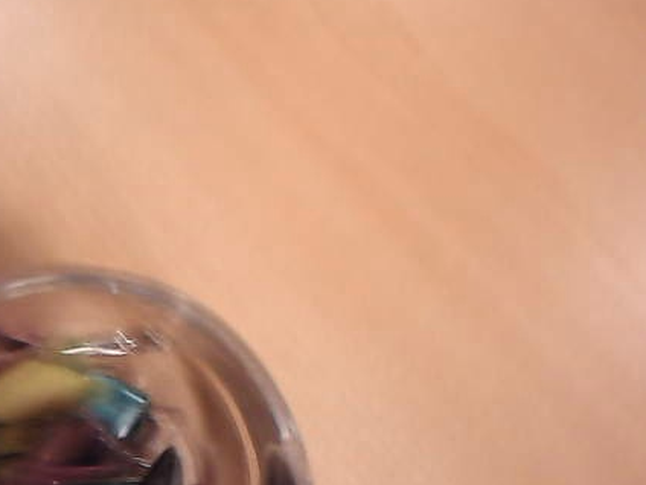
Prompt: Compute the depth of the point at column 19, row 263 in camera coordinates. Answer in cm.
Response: Approx. 19.1 centimetres.

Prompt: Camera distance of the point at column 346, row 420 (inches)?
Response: Approx. 8.2 inches.

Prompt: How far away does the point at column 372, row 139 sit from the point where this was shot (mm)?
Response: Approx. 234 millimetres.

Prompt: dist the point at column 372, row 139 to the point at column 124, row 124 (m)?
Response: Approx. 0.082 metres.

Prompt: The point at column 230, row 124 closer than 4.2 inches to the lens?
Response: Nope.

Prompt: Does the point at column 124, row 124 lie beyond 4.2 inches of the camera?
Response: Yep.

